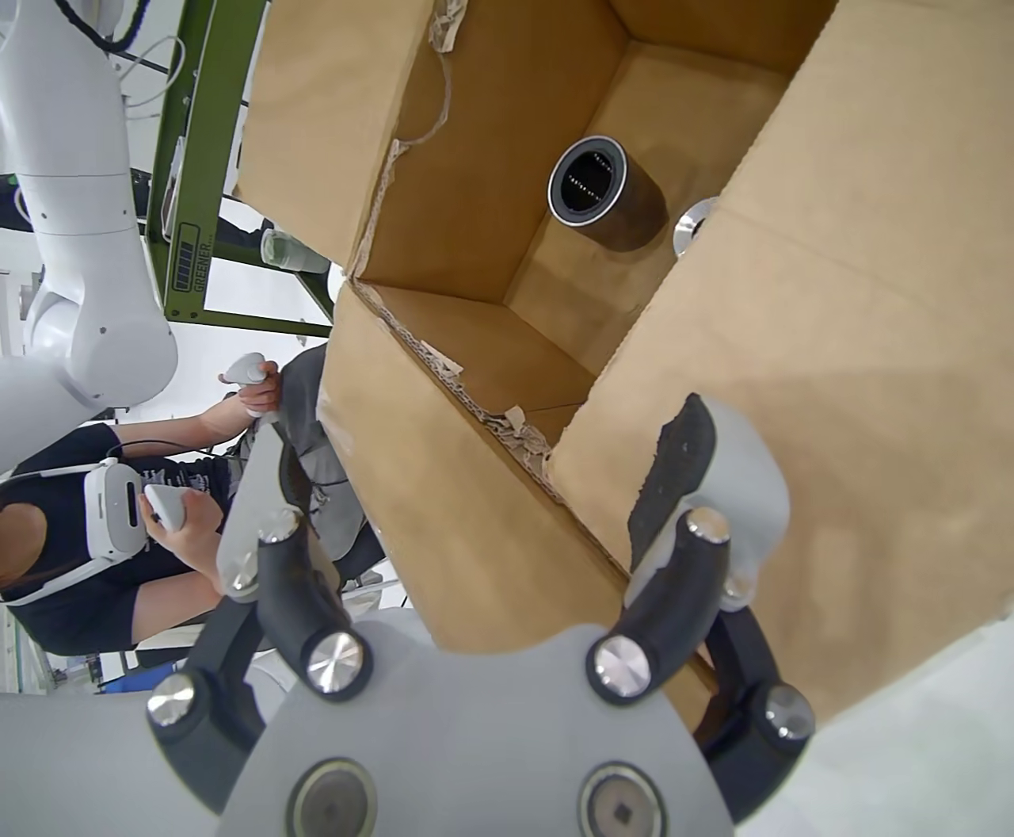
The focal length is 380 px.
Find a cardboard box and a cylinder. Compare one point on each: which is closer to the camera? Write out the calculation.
Cardboard box: at (840, 295), depth ≈ 8.2 cm
Cylinder: at (596, 170), depth ≈ 22.4 cm
Depths: 8.2 < 22.4
Closer to the camera: cardboard box
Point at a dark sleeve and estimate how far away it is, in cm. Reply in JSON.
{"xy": [85, 445], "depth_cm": 61.4}
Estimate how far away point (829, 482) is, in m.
0.09
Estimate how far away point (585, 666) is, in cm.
5.4
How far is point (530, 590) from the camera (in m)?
0.16
